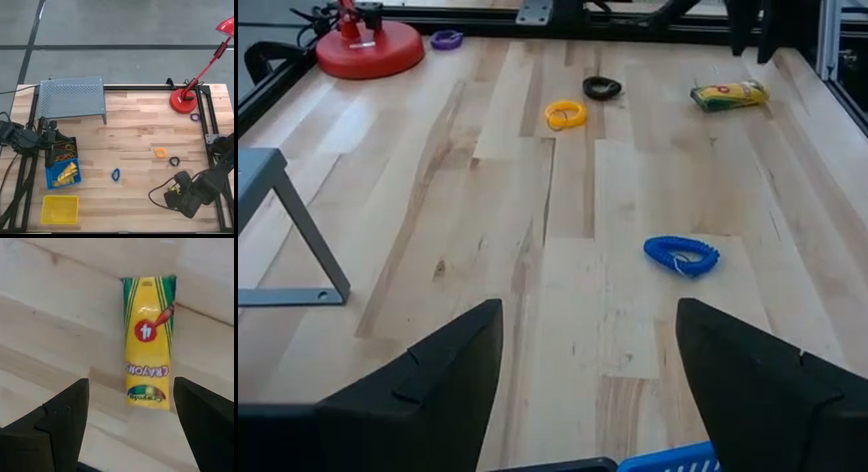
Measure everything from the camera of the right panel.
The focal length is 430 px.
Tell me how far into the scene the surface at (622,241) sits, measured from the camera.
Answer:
approx. 370 mm
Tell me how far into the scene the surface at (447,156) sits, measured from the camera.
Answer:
approx. 456 mm
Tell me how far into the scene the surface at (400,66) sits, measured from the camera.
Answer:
approx. 593 mm
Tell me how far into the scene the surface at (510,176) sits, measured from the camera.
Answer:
approx. 433 mm
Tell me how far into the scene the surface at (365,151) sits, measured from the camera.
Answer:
approx. 464 mm
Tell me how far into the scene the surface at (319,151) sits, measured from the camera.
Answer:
approx. 463 mm
